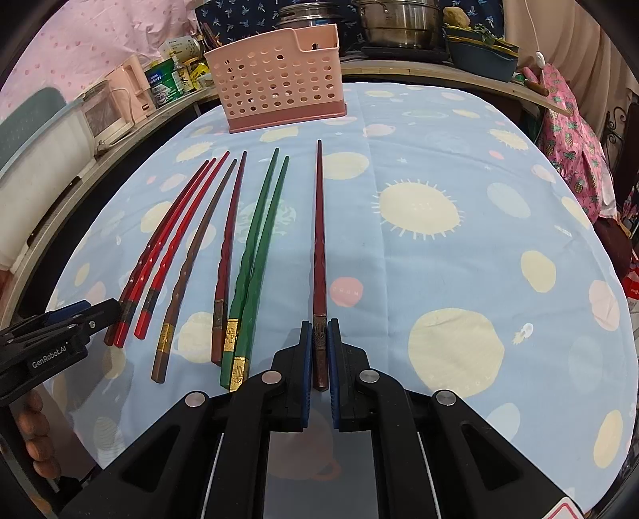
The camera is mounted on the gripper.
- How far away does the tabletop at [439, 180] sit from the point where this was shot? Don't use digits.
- nineteen centimetres
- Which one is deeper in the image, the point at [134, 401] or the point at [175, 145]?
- the point at [175, 145]
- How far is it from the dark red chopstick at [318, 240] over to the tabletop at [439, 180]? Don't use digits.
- twelve centimetres
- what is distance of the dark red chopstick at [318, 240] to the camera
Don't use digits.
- sixteen centimetres
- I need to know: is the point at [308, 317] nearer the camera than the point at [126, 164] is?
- yep
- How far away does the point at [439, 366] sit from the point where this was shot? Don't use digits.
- eleven centimetres
